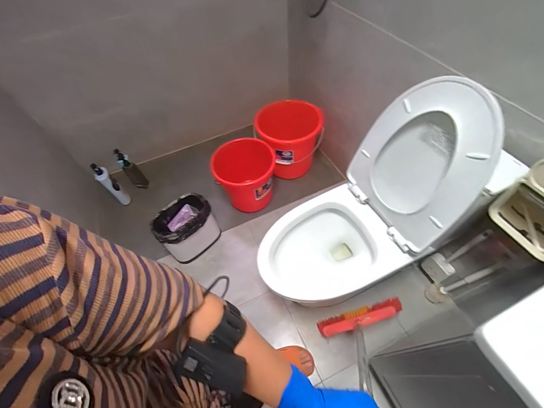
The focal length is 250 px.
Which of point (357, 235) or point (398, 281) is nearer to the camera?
point (357, 235)

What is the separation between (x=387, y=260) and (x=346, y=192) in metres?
0.291

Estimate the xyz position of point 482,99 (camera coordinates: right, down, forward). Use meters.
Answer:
(0.443, -0.219, 0.535)

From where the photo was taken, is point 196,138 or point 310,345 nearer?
point 310,345

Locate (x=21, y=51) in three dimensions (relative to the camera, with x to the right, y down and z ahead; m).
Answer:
(-1.009, -0.614, 1.025)

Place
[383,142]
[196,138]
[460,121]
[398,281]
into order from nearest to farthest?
[460,121], [383,142], [398,281], [196,138]

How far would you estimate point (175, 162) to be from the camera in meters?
1.692

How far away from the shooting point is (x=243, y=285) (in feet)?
3.927

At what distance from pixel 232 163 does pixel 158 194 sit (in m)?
0.561

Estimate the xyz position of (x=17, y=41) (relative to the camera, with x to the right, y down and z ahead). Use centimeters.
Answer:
(-99.1, -63.2, 99.2)

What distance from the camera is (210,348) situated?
27.1 cm

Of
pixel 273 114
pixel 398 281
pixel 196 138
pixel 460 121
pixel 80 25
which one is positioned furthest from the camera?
pixel 196 138

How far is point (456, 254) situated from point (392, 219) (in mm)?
355

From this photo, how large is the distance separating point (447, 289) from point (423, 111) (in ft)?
2.505

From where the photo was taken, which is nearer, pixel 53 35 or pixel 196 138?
pixel 53 35

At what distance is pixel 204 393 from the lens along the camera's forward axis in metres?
0.360

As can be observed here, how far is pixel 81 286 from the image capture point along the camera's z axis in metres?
0.185

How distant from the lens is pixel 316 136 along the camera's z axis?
4.268 feet

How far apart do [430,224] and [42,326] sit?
2.642 feet

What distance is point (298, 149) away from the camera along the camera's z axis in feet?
4.292

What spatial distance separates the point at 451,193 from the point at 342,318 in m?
0.611

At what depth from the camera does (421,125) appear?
26.98 inches

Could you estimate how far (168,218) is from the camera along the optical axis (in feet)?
4.004
